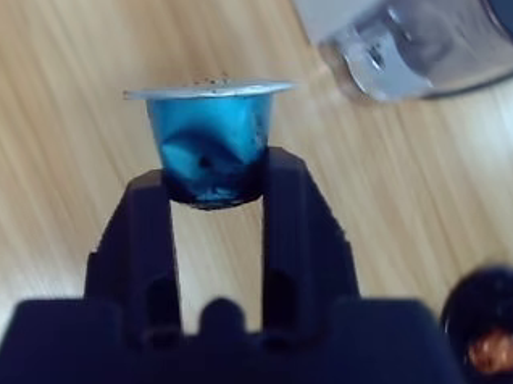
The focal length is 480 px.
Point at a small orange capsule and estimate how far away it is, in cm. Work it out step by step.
Pixel: (494, 349)
Endpoints: (495, 329), (495, 375)
Apparent span = 375 - 329 = 46 px
True span ~ 3.4 cm
Depth = focal length * true span / apparent span = 480 * 3.4 / 46 = 35.5 cm
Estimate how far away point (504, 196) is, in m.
0.42
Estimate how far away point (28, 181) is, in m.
0.34
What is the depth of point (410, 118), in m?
0.40
